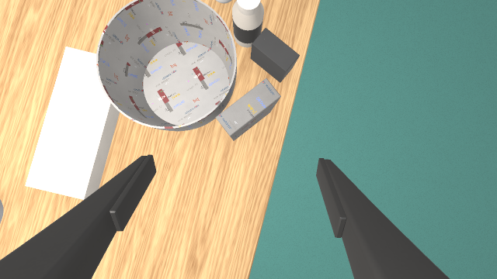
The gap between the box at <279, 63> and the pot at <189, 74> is 3.0 centimetres.
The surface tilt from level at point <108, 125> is 89 degrees.
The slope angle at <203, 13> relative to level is 89 degrees.
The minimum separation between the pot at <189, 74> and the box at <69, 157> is 1.3 centimetres.
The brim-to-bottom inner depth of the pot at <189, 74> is 10.4 centimetres.
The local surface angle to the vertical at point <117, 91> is 3 degrees.
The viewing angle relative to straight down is 3 degrees.
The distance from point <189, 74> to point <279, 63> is 14.4 centimetres.
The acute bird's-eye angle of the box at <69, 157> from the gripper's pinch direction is 78 degrees.
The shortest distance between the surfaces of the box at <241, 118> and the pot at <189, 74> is 0.9 centimetres.
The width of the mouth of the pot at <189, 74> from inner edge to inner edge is 15.9 centimetres.
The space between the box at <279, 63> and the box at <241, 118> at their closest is 4.2 centimetres.
